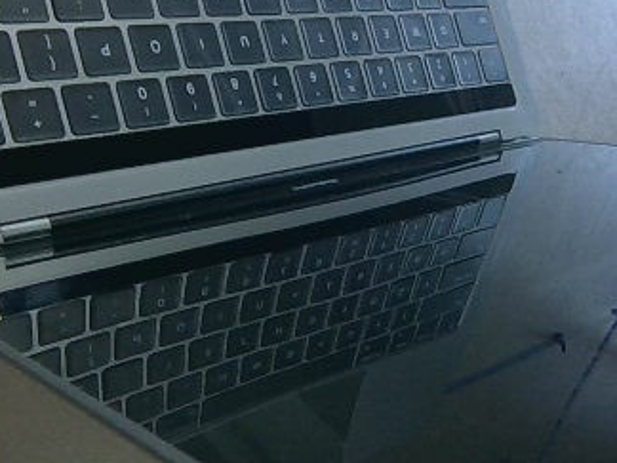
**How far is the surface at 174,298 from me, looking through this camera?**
Estimated at 22.1 centimeters.

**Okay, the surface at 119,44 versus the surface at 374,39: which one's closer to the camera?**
Closer: the surface at 119,44

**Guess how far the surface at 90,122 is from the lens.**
Its depth is about 28.5 centimeters.

